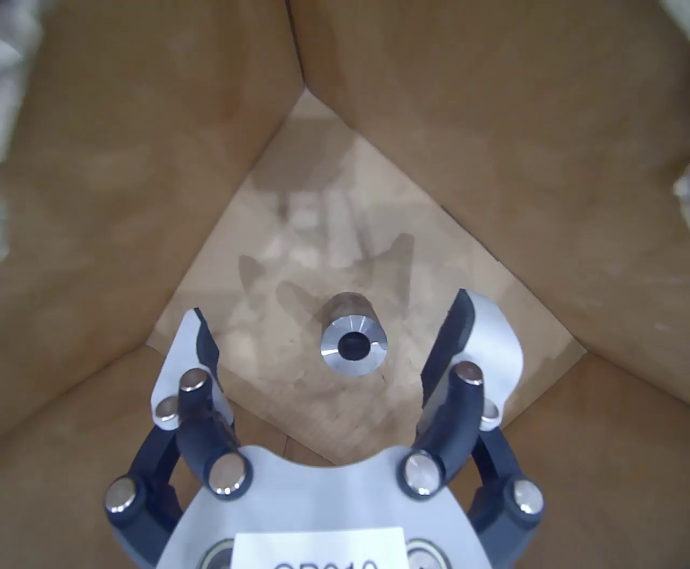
The z-distance from the camera to the surface at <345, 315> is 14.8 cm.
The z-distance from the camera to the surface at <413, 486> is 5.3 cm.
The z-distance from the camera to the surface at <564, 395> is 19.8 cm.
The z-distance from the camera to the surface at <166, 66> is 7.3 cm.
The z-distance from the camera to the surface at <115, 550> is 10.6 cm.
The z-distance from the camera to the surface at <71, 323> is 11.2 cm.
A straight line from the surface at <166, 66> to the surface at <115, 550> would be 19.3 cm long.
Seen from the camera, the surface at <489, 486> lies at a depth of 7.2 cm.
